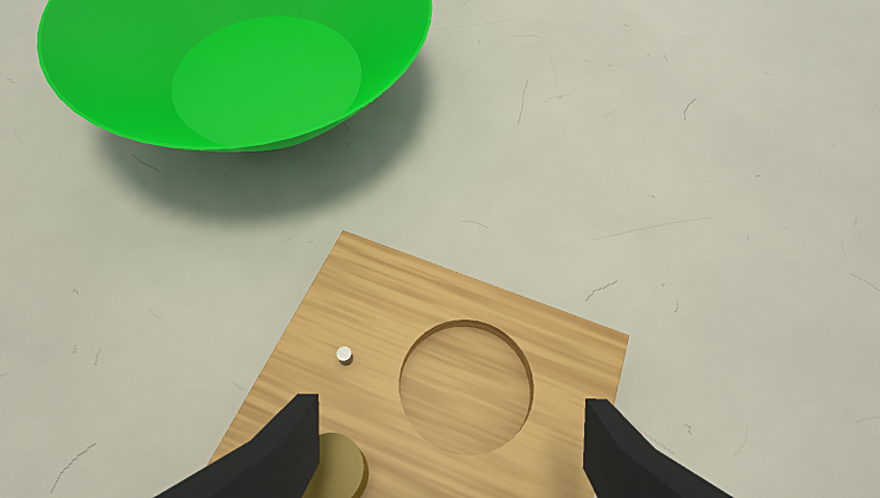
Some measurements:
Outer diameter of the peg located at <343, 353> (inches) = 0.2
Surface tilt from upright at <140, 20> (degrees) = 40
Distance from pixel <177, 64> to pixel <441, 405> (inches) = 8.5
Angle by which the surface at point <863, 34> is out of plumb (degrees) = 90
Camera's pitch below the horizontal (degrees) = 61
